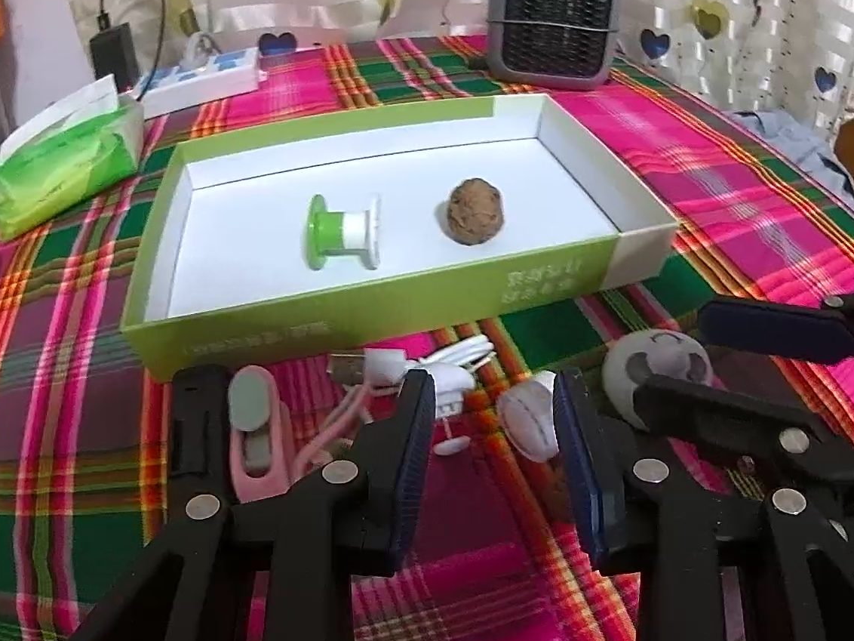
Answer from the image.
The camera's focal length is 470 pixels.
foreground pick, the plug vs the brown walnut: The plug.
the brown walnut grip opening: 27 mm.
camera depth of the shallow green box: 172 mm.
